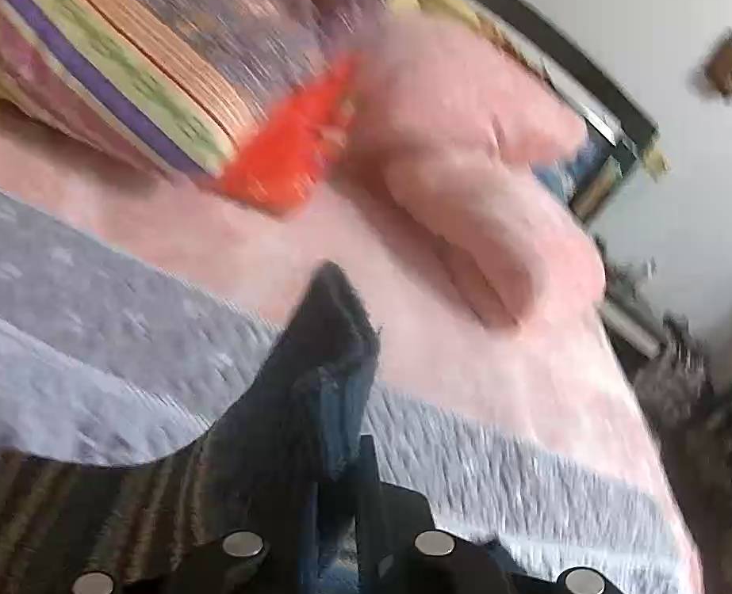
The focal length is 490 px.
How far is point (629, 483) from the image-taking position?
0.742m

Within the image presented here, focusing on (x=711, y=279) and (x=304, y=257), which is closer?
(x=304, y=257)

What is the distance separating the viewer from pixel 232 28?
1.617 feet

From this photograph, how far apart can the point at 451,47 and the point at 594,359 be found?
0.740 metres

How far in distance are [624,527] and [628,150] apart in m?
1.442

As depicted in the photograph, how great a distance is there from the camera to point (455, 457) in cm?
52.9

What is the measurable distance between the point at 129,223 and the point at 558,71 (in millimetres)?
1483

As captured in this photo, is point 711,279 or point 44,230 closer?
point 44,230

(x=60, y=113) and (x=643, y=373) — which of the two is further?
(x=643, y=373)

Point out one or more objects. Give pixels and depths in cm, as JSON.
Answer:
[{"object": "striped cushion", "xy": [97, 47], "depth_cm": 41.2}]

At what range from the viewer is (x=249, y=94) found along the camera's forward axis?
19.56 inches

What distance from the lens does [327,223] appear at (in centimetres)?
73.7

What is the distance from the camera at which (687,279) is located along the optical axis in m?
1.977

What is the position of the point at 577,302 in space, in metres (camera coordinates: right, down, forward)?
(0.407, 0.006, 0.873)

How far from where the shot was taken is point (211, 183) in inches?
23.47

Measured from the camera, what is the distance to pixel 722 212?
177.2 cm

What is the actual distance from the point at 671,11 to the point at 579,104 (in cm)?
58.0

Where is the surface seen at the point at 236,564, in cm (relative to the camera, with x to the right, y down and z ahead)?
(-2.1, 4.5, 7.1)
